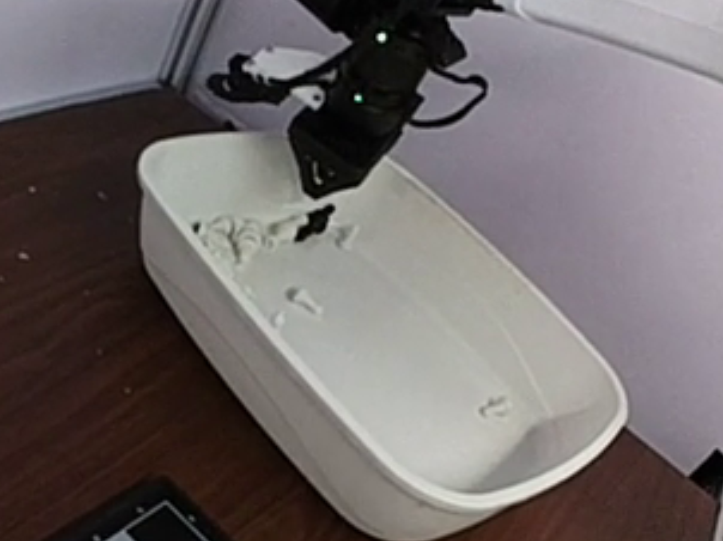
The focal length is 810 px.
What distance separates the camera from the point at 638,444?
2.263ft

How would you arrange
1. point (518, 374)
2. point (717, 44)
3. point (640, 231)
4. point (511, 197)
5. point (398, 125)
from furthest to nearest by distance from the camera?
point (511, 197) > point (640, 231) > point (518, 374) > point (398, 125) > point (717, 44)

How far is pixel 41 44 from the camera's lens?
68.6 cm

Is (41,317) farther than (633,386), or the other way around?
(633,386)

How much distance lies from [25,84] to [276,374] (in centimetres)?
43.4

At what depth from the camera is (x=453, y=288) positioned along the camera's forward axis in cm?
68.7

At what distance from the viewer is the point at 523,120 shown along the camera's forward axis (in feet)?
2.434

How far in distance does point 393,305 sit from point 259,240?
0.126 m

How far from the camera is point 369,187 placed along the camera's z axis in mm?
725

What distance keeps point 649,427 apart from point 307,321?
0.383 m

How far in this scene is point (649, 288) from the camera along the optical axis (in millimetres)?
727

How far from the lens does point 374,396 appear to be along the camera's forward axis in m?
0.573

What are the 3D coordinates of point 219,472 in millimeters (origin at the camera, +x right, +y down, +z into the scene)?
(-84, 118, 455)

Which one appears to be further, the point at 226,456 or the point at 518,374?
the point at 518,374

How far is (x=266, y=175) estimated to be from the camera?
2.174 ft

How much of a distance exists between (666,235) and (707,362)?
0.128 m

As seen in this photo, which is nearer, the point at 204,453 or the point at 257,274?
the point at 204,453

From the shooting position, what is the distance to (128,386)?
47.7 cm

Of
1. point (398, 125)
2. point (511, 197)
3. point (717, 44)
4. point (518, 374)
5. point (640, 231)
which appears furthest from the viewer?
point (511, 197)

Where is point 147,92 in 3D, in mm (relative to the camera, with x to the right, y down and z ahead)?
(-221, -190, 812)

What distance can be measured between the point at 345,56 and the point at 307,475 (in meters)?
0.292

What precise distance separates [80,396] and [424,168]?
1.479ft

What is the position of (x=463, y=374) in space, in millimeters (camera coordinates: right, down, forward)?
(82, 84, 644)
